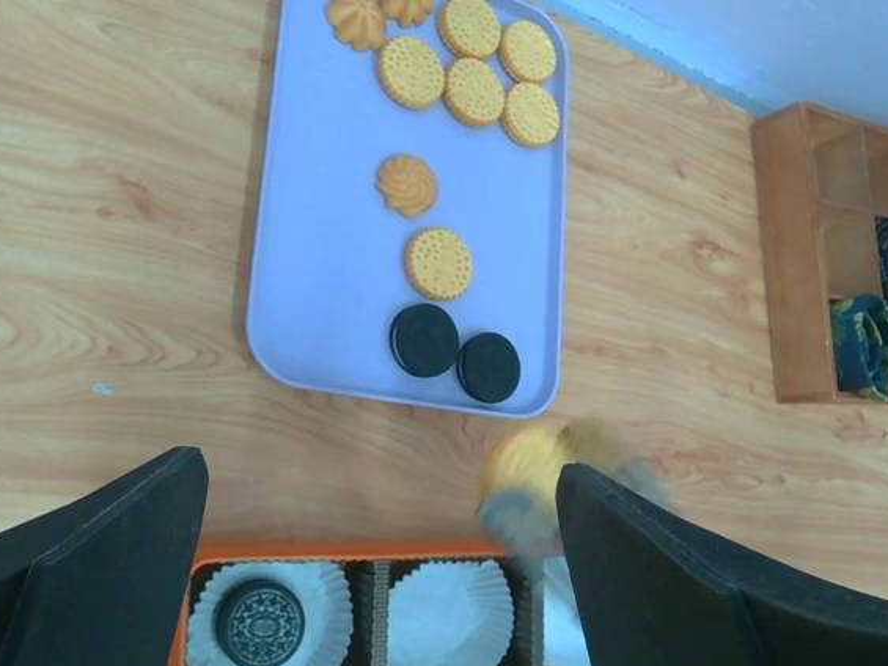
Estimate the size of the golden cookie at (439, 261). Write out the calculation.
Actual size ≈ 4.7 cm
Opposite edges: (439, 228), (439, 299)
Size in pixels = 299 - 228 = 71 px
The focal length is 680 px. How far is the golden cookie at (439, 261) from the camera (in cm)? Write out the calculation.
Depth = focal length · actual size / size in pixels = 680 · 4.7 / 71 = 45.0 cm
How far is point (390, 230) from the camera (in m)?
0.434
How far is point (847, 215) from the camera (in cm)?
59.9
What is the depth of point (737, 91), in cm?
61.5
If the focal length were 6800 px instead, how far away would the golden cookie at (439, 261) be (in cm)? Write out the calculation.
Depth = focal length · actual size / size in pixels = 6800 · 4.7 / 71 = 450.1 cm
